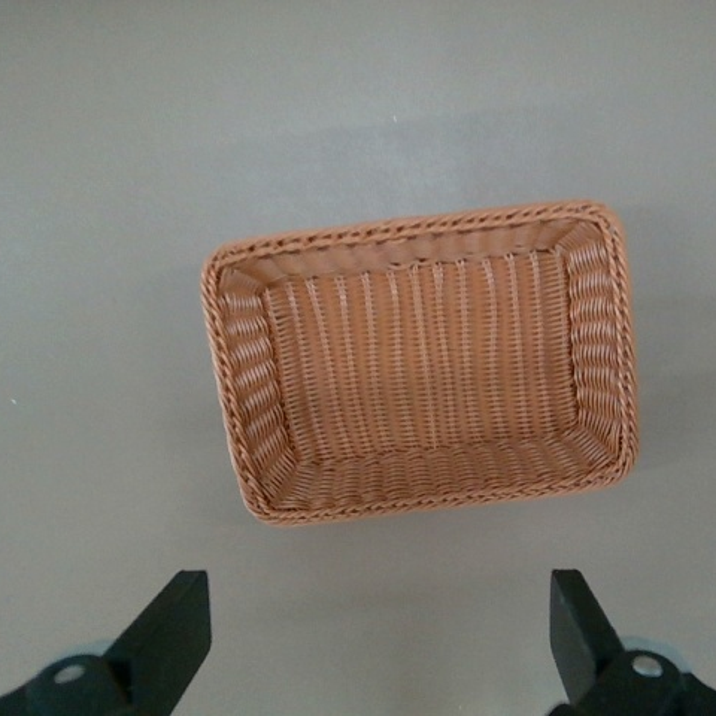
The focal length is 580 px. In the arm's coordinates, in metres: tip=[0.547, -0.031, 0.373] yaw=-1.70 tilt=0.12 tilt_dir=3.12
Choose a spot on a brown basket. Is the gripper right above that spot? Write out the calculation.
Brown basket: pixel (428, 361)
Where the gripper would land: (401, 350)
Offset right in the image ≈ 0.025 m
Offset up in the image ≈ -0.011 m
Image right, in the arm's axes = (cos(yaw), sin(yaw)) = (cos(-1.70), sin(-1.70)) = (-0.129, -0.992)
Image up, in the arm's axes = (-sin(yaw), cos(yaw)) = (0.992, -0.129)
Move = offset right × image right + offset up × image up = 0.025 × (-0.129, -0.992) + (-0.011) × (0.992, -0.129) = (-0.014, -0.023) m
Goal = tip + move = (0.547, -0.031) + (-0.014, -0.023) = (0.533, -0.054) m
Distance to move = √((-0.014)² + (-0.023)²) = 0.027 m
Lined up (within 0.02 m)? 0.027 ≥ 0.02, so no
